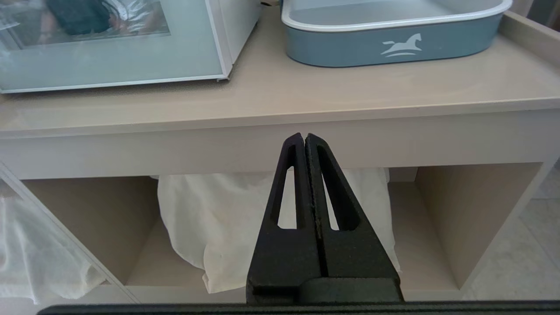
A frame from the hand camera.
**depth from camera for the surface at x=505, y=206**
Along the camera's viewing axis, the surface at x=505, y=206 is 486 millimeters out.

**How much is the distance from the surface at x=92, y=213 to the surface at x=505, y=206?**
The actual distance between the surface at x=92, y=213 and the surface at x=505, y=206 is close to 822 millimeters.

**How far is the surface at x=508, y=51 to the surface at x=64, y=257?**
Measured point to point, the surface at x=508, y=51 and the surface at x=64, y=257 are 1037 millimeters apart.

